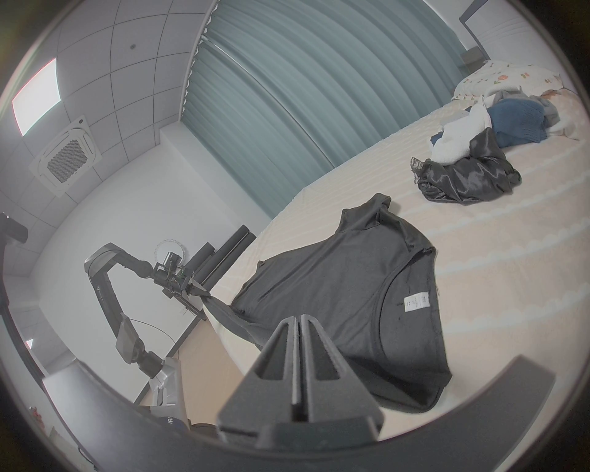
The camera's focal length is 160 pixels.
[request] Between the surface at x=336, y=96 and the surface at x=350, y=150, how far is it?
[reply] 53.2 cm
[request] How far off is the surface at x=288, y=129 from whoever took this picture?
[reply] 156.1 cm
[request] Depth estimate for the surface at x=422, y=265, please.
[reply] 18.8 cm
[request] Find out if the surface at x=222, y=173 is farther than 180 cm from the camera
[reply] yes
